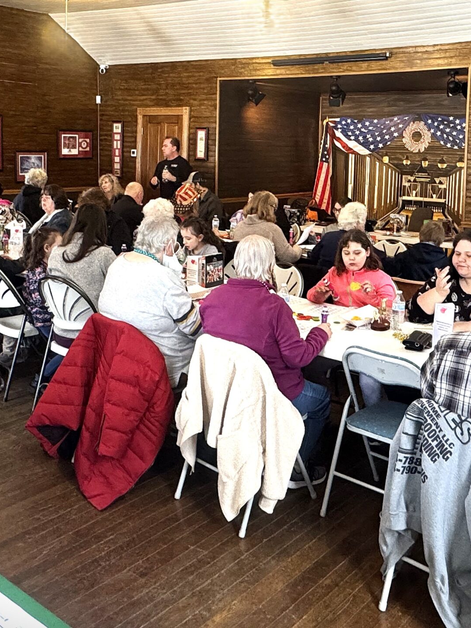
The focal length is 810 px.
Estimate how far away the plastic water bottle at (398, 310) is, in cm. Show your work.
Edges: (400, 290), (395, 331)
Real size ~ 21.6 cm
Size in pixels = sqrt((400 - 395)**2 + (331 - 290)**2) = 41 px
Depth = focal length * real size / size in pixels = 810 * 21.6 / 41 = 426.7 cm
